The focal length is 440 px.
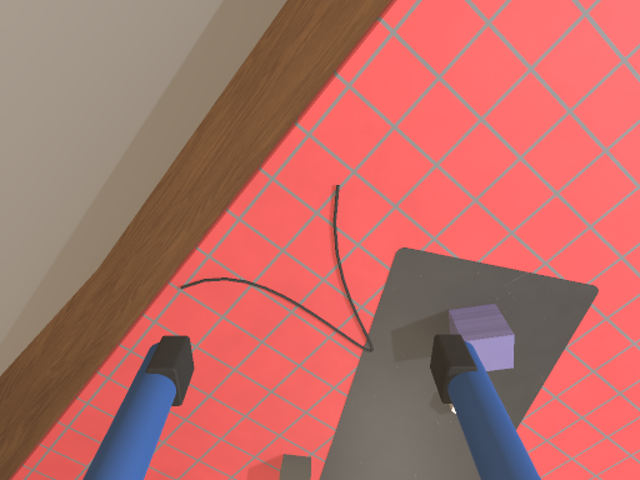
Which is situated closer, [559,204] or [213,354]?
[559,204]

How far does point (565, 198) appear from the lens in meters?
0.43

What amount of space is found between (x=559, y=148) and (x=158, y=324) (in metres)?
0.46

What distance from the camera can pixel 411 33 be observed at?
36.6 cm

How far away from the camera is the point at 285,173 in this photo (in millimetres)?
420

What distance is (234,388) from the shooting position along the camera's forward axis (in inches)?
21.40

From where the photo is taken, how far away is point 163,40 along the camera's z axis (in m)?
0.42

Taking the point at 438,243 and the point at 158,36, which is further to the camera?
the point at 438,243

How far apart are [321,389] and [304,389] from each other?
2.2cm

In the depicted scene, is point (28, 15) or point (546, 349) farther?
point (546, 349)

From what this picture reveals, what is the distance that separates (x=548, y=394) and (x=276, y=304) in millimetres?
359

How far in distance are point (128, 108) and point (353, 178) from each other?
10.07 inches

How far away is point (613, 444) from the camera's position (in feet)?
1.92

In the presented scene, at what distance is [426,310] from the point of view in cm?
49.0

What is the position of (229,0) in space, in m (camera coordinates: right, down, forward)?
(-0.115, -0.305, 0.557)

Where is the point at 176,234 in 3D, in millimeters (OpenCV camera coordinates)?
(-488, -19, 1491)

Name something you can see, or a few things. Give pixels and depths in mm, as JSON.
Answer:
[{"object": "cube", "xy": [295, 468], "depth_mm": 581}, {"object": "block", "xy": [485, 334], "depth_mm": 443}]

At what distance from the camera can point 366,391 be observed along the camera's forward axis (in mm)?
544
